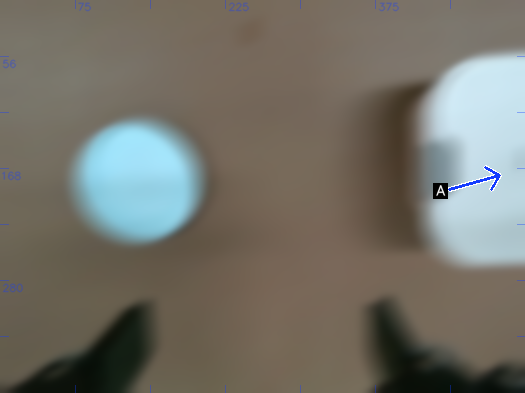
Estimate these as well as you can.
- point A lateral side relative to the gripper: Right.
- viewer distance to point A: 41.4 cm.
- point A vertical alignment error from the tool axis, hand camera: 3.2 cm up.
